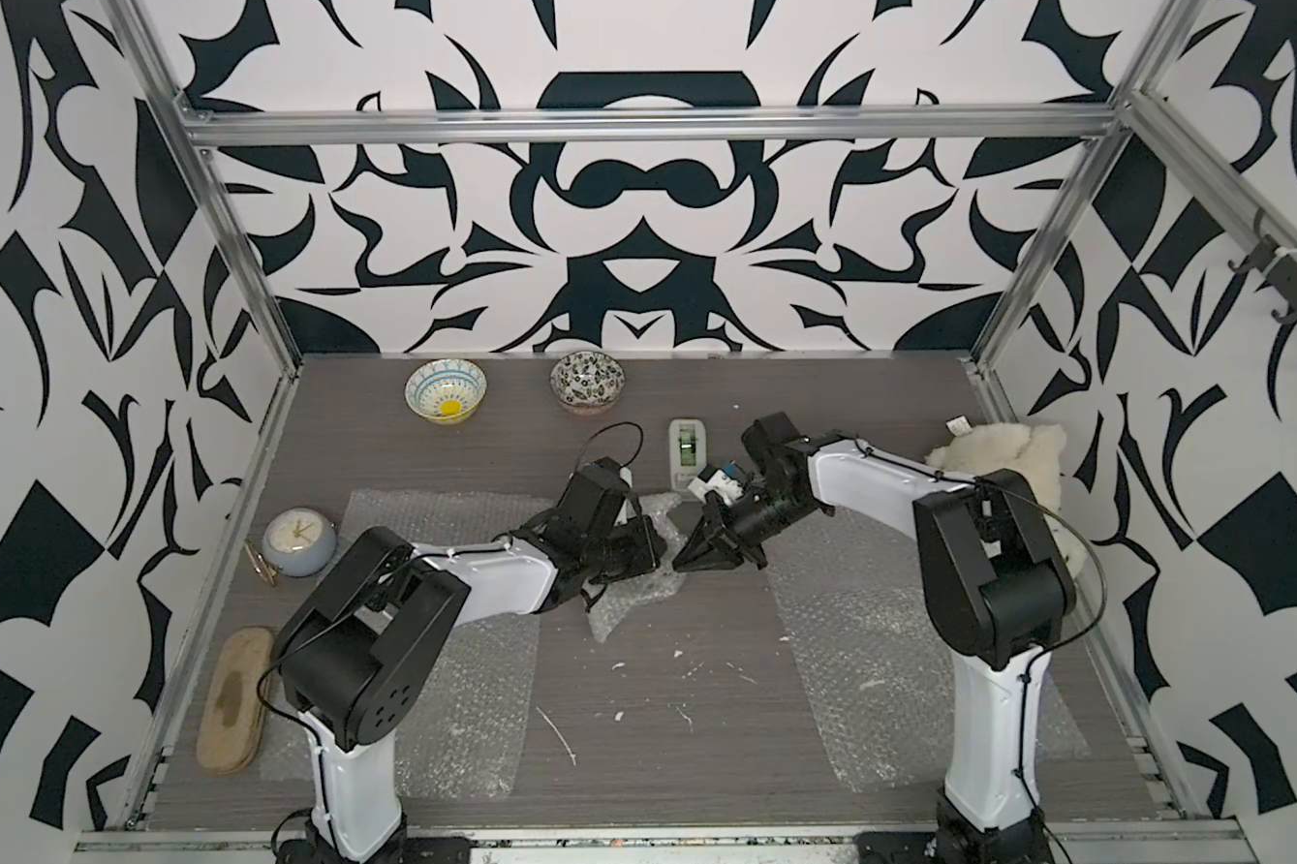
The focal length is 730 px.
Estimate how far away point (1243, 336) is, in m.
0.814
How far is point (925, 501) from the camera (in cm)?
57.8
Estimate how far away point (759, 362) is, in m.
1.245
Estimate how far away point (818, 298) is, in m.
1.193
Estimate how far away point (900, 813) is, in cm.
79.9
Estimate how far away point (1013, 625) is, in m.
0.551
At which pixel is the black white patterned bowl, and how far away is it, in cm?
(586, 383), 116.4 cm
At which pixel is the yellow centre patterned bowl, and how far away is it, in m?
(447, 392), 1.163 m
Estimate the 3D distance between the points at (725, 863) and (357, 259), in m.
0.945
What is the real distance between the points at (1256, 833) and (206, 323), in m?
1.402
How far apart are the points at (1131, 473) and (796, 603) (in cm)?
45.7
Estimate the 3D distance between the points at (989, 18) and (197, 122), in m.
0.976
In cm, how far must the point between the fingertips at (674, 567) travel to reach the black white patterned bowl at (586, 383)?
36.5
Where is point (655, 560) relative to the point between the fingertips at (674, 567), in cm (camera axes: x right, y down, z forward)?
-3.0, -2.3, -8.0
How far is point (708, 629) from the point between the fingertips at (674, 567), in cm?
9.2
